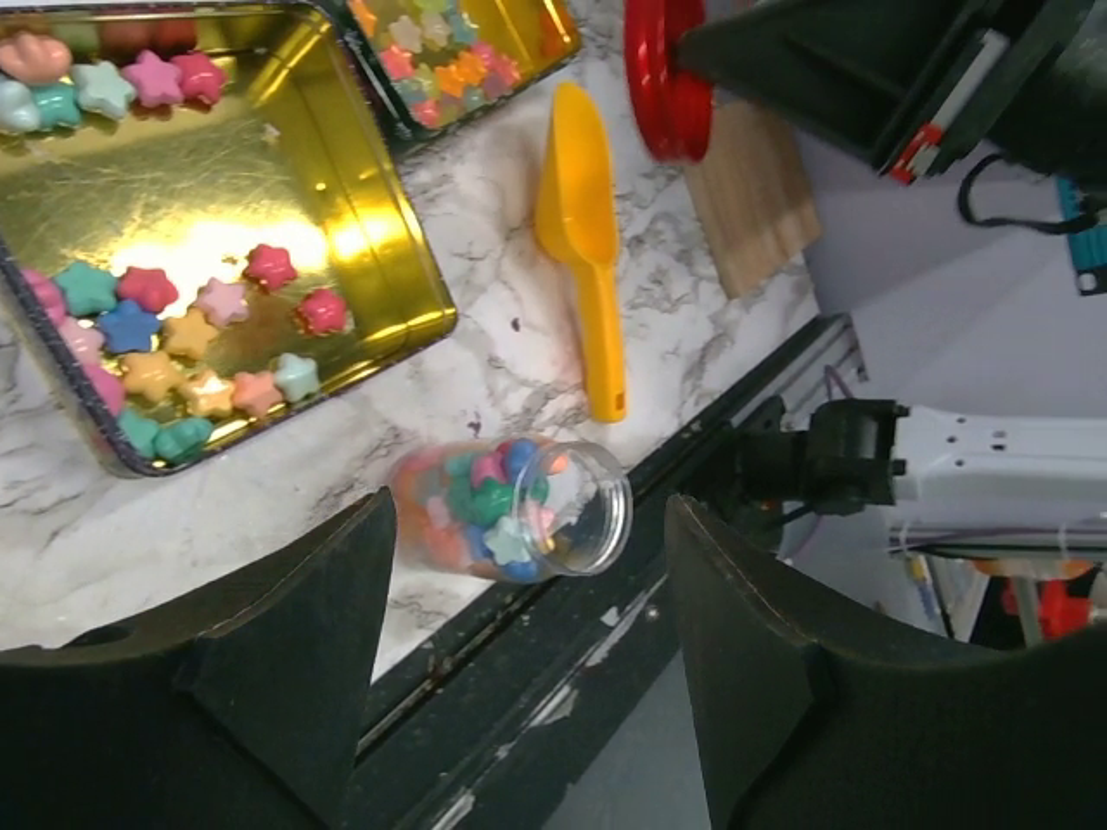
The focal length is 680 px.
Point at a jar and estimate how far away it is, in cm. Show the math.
Pixel: (516, 509)
Edge pixels: (511, 440), (511, 580)
Size in pixels = 580 − 440 = 140 px
Physical size ≈ 6.6 cm
Depth = focal length × physical size ÷ size in pixels = 680 × 6.6 ÷ 140 = 32.1 cm
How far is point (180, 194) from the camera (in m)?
0.314
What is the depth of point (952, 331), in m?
0.770
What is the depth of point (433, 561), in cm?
35.4
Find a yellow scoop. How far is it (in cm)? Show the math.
Pixel: (578, 232)
Edge pixels: (563, 83), (594, 419)
Size in pixels = √((594 − 563)² + (419 − 83)²) = 337 px
Physical size ≈ 22.6 cm
Depth = focal length × physical size ÷ size in pixels = 680 × 22.6 ÷ 337 = 45.6 cm
